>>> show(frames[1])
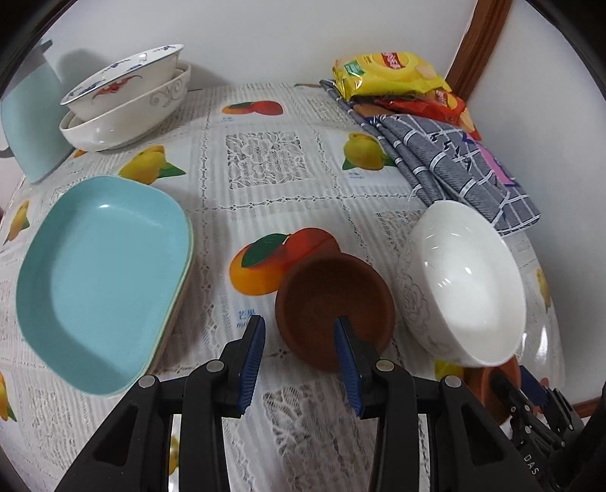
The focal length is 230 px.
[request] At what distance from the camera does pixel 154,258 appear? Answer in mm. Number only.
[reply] 137
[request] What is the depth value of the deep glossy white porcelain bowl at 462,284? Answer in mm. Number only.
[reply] 168
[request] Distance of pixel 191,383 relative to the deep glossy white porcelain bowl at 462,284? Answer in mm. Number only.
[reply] 209
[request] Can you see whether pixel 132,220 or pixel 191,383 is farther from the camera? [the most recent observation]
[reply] pixel 132,220
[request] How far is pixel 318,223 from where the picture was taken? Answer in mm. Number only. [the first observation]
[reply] 186
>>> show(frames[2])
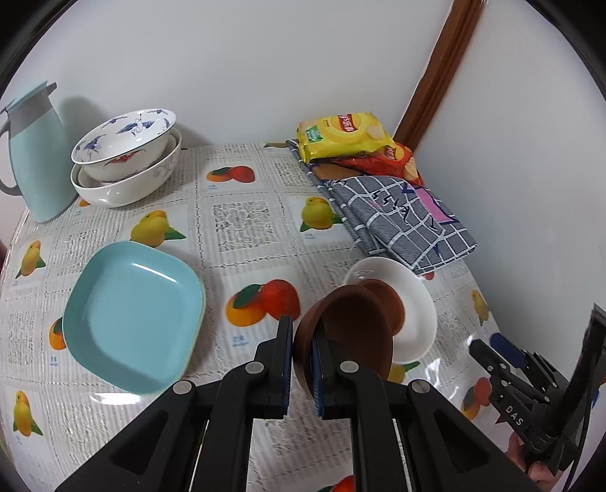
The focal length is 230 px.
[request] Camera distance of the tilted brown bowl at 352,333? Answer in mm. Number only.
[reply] 130
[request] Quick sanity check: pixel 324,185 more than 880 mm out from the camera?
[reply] no
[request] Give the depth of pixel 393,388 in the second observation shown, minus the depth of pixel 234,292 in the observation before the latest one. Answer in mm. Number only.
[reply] -83
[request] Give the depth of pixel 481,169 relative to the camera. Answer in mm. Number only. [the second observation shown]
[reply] 400
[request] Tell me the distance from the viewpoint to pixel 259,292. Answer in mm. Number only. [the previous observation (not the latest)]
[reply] 154
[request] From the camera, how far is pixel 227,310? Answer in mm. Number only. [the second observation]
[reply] 237
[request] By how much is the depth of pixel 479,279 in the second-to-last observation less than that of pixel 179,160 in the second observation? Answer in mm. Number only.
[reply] 205
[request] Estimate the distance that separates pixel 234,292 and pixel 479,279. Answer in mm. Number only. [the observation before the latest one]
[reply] 198
